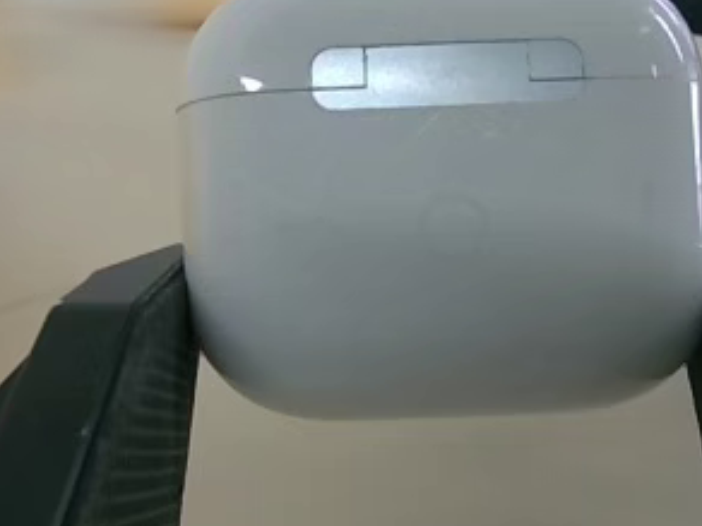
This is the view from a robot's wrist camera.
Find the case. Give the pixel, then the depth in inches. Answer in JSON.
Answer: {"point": [448, 186], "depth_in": 3.5}
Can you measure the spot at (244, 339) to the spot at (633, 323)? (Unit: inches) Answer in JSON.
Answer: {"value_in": 1.5}
